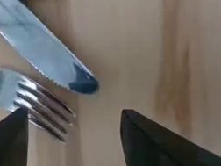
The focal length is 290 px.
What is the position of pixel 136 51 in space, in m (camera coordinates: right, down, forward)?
(0.010, -0.013, 0.123)

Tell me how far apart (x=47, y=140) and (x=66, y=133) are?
0.44 inches

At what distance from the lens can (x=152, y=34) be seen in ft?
0.394

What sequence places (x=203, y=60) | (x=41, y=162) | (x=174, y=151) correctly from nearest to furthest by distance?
(x=174, y=151) → (x=203, y=60) → (x=41, y=162)

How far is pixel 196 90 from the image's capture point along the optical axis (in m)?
0.121

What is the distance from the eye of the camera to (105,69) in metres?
0.127

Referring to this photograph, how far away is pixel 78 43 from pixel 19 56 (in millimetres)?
31

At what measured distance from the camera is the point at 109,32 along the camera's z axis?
124 mm

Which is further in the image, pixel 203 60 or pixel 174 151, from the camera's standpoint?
pixel 203 60

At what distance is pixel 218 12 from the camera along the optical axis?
11.4 cm

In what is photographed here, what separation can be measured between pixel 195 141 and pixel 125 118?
35mm

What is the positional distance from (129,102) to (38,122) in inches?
1.83

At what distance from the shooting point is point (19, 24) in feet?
0.414

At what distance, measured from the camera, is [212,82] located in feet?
0.390

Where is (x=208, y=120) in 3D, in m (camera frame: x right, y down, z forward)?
(0.037, 0.015, 0.122)

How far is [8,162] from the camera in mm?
66

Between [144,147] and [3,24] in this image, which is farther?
[3,24]
